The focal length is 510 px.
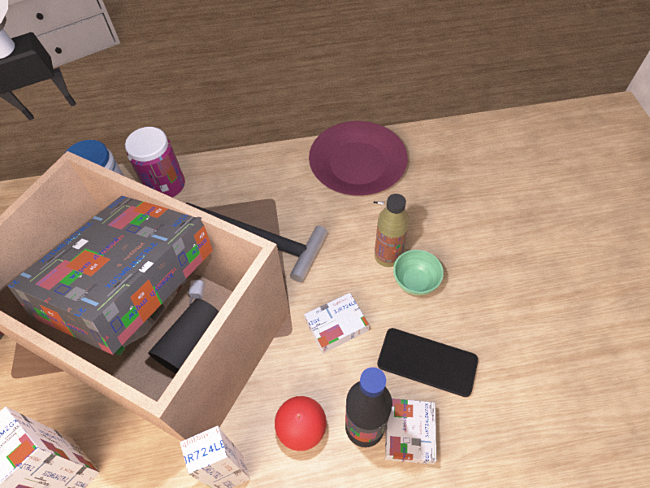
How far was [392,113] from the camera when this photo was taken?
216.6 cm

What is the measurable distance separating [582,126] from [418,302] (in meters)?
0.568

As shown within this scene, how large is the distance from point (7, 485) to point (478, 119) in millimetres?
1034

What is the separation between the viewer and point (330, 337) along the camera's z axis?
0.828 m

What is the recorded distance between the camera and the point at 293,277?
908 mm

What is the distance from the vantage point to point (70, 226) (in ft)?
2.788

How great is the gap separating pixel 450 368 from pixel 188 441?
421 millimetres

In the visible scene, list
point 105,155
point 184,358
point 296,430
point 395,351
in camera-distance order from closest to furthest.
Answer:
1. point 296,430
2. point 184,358
3. point 395,351
4. point 105,155

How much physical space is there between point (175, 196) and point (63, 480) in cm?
53.6

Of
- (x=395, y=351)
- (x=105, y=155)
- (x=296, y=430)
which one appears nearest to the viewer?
(x=296, y=430)

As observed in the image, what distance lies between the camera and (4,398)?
0.817m

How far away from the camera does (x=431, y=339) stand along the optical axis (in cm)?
85.2

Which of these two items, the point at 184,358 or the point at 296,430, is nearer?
the point at 296,430

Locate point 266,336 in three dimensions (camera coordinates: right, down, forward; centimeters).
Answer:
(-9.4, 14.7, 81.7)

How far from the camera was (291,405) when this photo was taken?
73.5 cm

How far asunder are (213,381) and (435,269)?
1.407 ft

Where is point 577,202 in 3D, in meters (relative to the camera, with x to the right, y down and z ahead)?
(0.490, -0.081, 0.994)

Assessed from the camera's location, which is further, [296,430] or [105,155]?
[105,155]

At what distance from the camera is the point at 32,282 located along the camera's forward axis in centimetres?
65.8

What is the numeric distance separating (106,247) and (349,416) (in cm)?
39.5

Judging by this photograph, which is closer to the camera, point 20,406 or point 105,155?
point 20,406

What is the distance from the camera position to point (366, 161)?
1057 millimetres

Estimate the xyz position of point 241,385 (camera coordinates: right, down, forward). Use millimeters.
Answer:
(-131, 222, 803)
